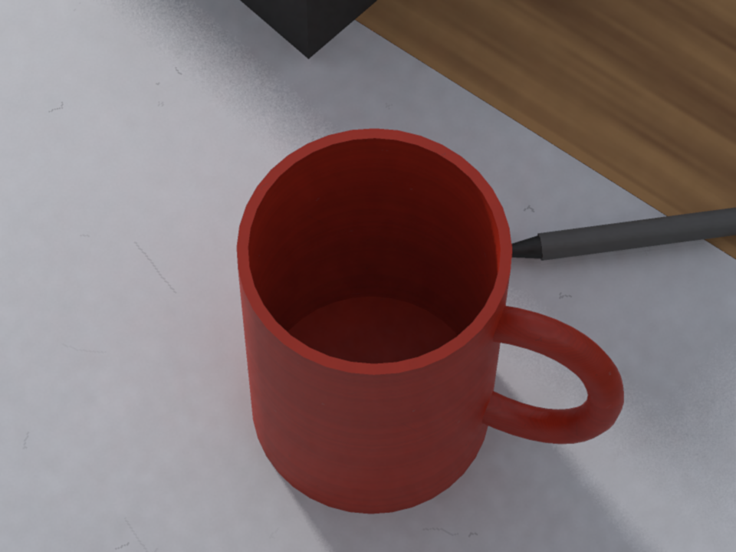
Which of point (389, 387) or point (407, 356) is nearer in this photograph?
point (389, 387)

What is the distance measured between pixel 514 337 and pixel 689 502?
0.103m

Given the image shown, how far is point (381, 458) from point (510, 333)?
0.188 ft

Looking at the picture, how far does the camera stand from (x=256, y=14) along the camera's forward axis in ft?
2.447

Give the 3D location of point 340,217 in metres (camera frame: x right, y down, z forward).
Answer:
(-0.008, -0.016, 0.648)

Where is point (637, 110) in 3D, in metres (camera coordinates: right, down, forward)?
(0.085, -0.053, 0.732)

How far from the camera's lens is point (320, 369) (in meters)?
0.585

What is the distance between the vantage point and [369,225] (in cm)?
65.6

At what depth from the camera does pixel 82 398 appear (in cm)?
68.7

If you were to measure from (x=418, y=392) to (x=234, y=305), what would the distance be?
0.120m

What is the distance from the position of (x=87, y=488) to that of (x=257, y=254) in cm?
10.1

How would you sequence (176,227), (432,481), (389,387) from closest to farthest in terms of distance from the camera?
1. (389,387)
2. (432,481)
3. (176,227)

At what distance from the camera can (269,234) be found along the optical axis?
2.053ft

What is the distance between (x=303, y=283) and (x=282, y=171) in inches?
2.91

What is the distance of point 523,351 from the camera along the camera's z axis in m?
0.695

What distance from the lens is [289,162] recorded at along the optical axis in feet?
1.992

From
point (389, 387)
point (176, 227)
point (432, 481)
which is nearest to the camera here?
point (389, 387)

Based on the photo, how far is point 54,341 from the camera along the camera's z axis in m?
0.695

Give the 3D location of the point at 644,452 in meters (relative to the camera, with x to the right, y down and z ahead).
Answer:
(0.082, 0.052, 0.681)

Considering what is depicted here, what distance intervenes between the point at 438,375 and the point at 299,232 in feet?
0.245

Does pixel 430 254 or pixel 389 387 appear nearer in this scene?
pixel 389 387

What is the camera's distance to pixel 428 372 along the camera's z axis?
1.924 feet

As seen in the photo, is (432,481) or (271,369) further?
(432,481)
